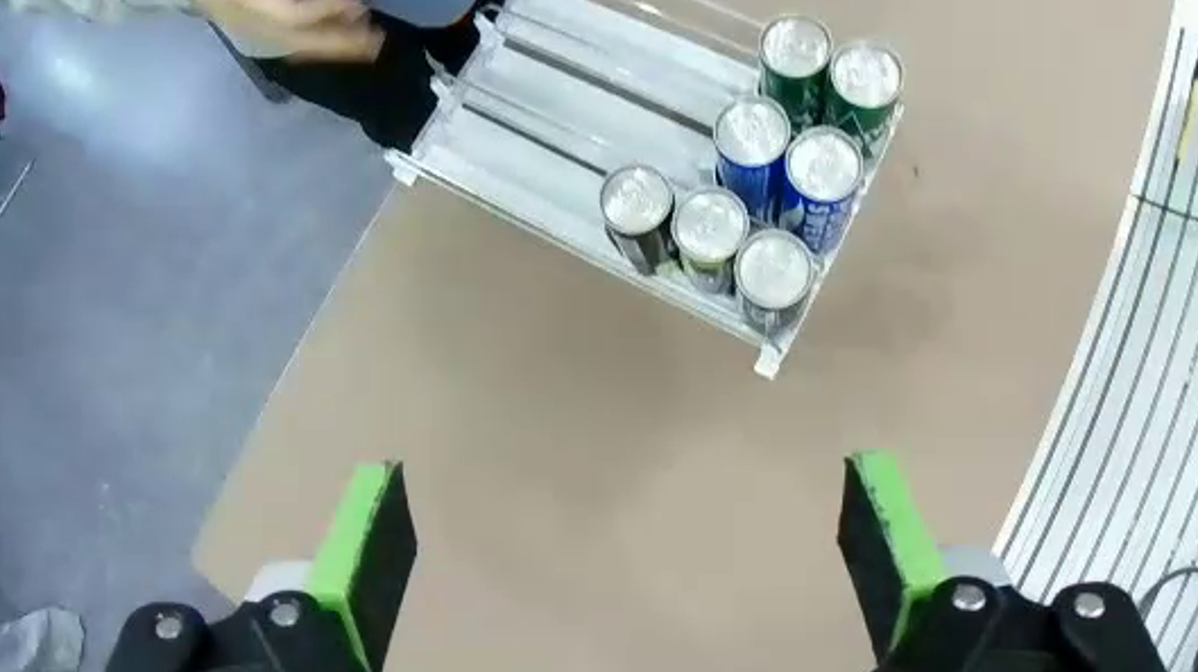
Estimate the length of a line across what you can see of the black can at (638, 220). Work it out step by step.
Actual size ≈ 4.3 cm
Opposite edges: (605, 220), (669, 220)
Size in pixels = 669 - 605 = 64 px
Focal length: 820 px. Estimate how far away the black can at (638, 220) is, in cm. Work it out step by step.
Distance = focal length × actual size / size in pixels = 820 × 4.3 / 64 = 55.1 cm
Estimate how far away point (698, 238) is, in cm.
54.1
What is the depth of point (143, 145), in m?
1.897
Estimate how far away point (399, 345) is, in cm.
68.0
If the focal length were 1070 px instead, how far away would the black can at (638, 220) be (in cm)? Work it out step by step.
Distance = focal length × actual size / size in pixels = 1070 × 4.3 / 64 = 71.9 cm
